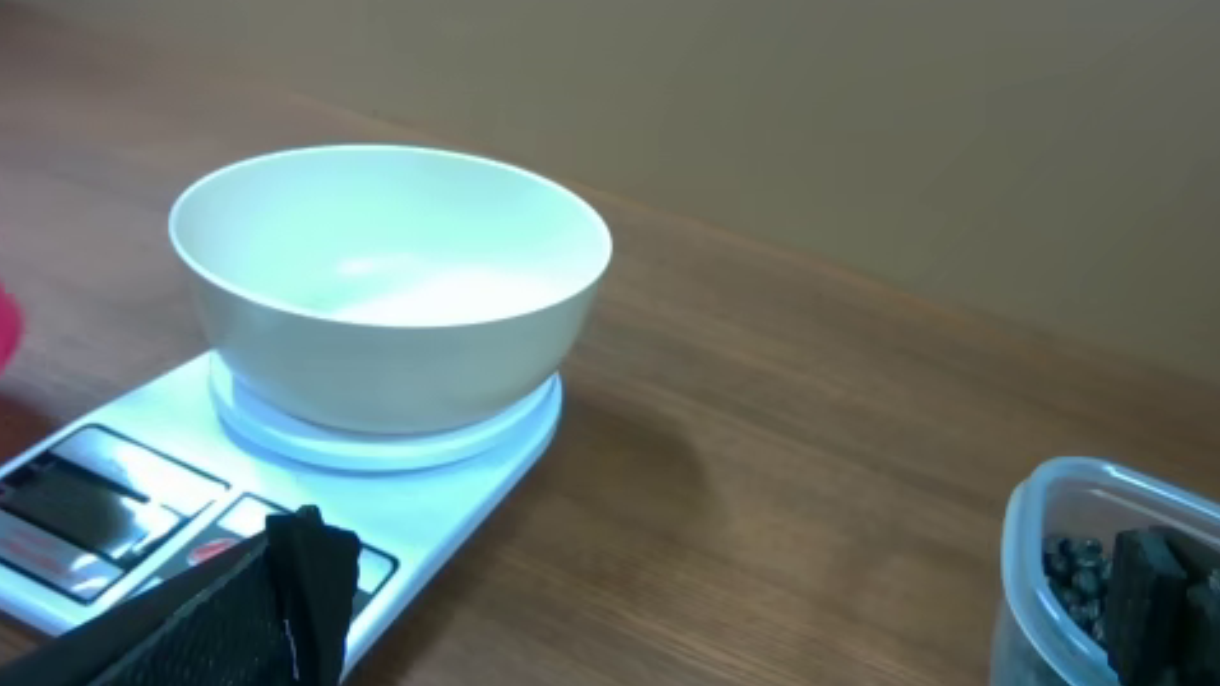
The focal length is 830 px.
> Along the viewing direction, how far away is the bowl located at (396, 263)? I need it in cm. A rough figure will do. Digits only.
40
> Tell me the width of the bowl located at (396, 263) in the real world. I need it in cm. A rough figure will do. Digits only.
13
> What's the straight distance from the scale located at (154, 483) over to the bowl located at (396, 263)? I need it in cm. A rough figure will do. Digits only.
14
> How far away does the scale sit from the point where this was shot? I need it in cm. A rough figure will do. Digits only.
29
